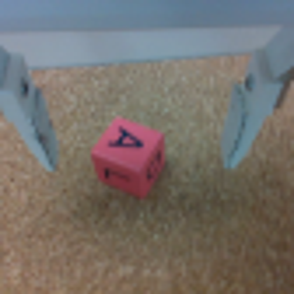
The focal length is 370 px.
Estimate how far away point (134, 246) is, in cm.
23.0
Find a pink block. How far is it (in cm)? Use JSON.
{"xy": [127, 159], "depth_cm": 22.8}
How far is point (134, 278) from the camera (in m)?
0.218
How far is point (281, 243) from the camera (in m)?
0.229
